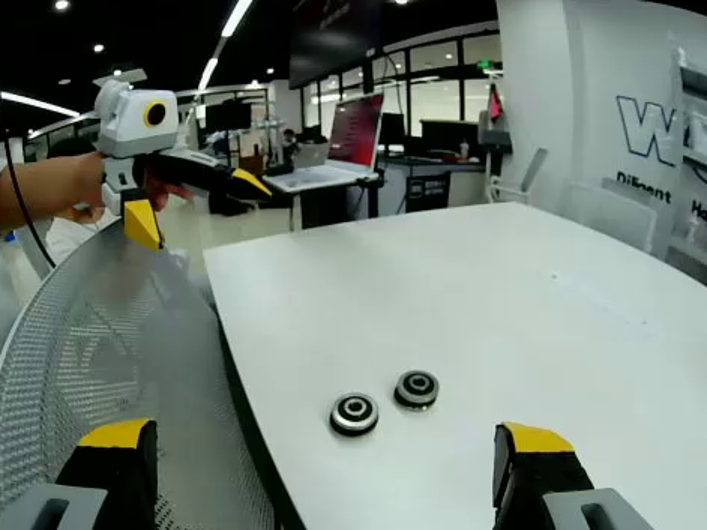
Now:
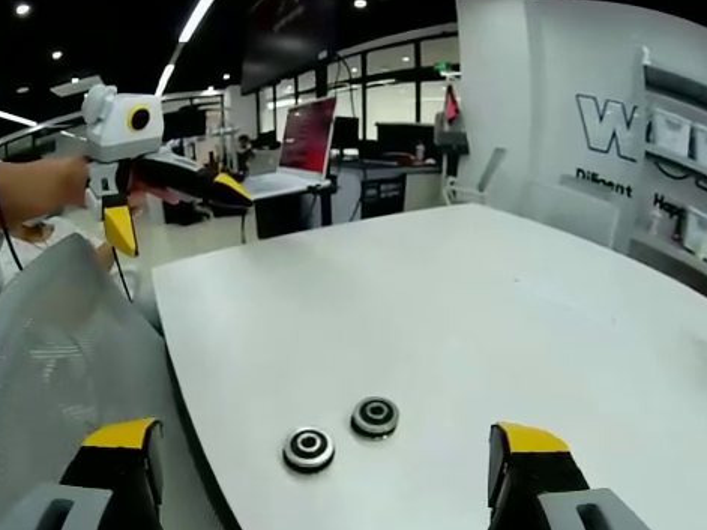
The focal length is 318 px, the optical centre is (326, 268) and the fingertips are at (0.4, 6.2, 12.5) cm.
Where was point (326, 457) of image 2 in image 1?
[370, 422]
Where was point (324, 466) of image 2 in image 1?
[368, 430]
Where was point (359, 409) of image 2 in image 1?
[403, 380]
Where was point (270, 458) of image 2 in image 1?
[318, 420]
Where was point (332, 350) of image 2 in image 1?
[377, 328]
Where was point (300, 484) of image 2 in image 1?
[345, 446]
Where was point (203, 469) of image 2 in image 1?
[250, 431]
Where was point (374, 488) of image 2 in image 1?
[414, 456]
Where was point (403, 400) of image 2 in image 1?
[441, 374]
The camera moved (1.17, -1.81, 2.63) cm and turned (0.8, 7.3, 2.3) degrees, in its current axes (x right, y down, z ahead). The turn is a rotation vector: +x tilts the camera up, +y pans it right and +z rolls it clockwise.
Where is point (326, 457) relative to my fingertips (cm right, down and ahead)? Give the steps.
Same point in image 1: (370, 422)
Lens distortion: too large to triangulate
Estimated depth ≈ 22.3 cm
Right of the camera ≈ 0.0 cm
Down from the camera ≈ 15.2 cm
Offset = (right, down, depth) - fingertips = (0.0, 15.2, 22.3) - (0.4, 6.2, 12.5) = (-0.4, 9.0, 9.8) cm
If I closed now, would that point be between the fingertips? no
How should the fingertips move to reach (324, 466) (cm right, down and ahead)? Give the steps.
Same point in image 1: (368, 430)
Lens distortion: too large to triangulate
Estimated depth ≈ 22.5 cm
Right of the camera ≈ -0.1 cm
Down from the camera ≈ 16.2 cm
Offset = (right, down, depth) - fingertips = (-0.1, 16.2, 22.5) - (0.4, 6.2, 12.5) = (-0.5, 10.0, 10.0) cm
If I closed now, would that point be between the fingertips? no
